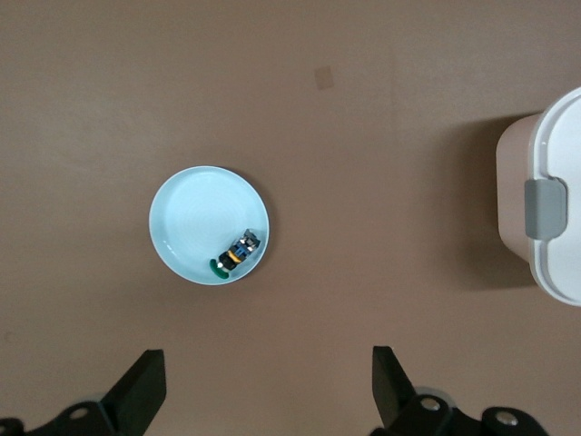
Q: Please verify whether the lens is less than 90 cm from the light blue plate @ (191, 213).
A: Yes
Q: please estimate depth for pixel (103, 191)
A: 55.2 cm
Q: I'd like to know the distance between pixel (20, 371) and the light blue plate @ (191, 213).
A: 44.5 cm
